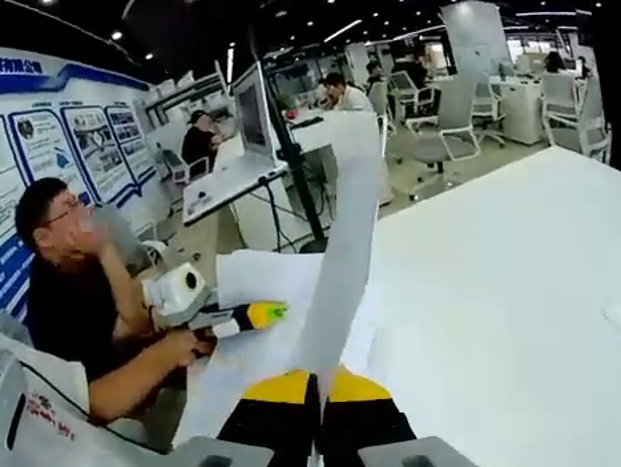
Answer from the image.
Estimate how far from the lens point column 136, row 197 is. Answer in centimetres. 279.7
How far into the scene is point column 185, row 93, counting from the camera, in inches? 156.7
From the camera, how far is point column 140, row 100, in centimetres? 372.5
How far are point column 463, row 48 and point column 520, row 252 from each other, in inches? 230.7
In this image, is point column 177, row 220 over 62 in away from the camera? yes
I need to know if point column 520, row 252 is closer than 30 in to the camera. yes
